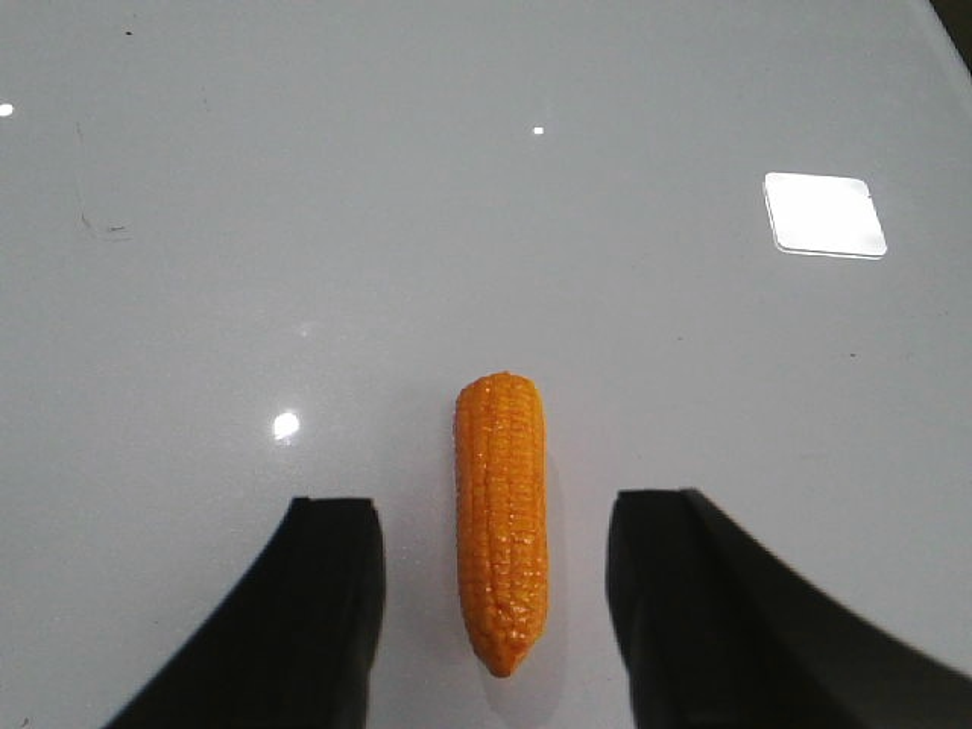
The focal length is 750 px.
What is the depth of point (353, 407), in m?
0.40
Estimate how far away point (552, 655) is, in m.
0.33
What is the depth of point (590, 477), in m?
0.38
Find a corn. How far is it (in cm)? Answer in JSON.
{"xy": [501, 441], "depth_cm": 33.8}
